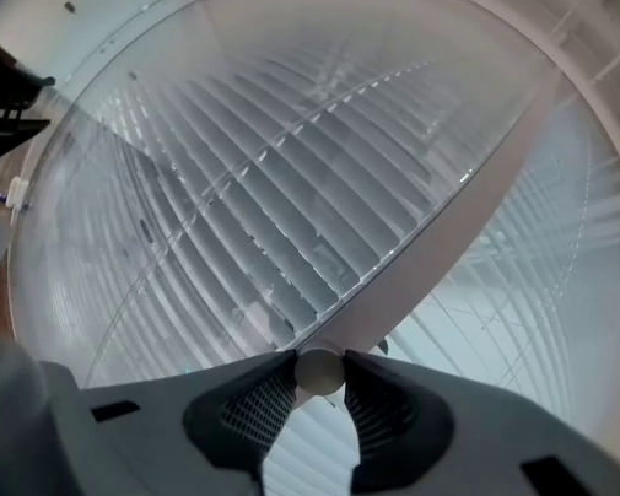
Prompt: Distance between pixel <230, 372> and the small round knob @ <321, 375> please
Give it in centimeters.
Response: 5.4

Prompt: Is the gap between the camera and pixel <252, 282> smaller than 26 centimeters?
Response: Yes.

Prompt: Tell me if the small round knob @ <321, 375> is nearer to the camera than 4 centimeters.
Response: No.

